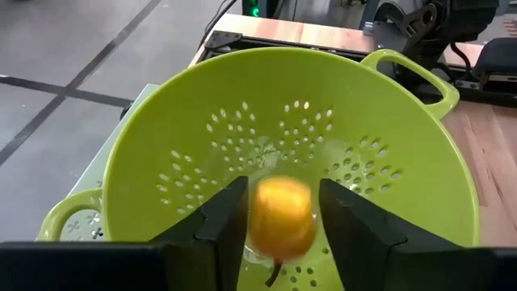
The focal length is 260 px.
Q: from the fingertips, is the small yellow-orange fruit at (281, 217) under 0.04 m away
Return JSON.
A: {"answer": true}
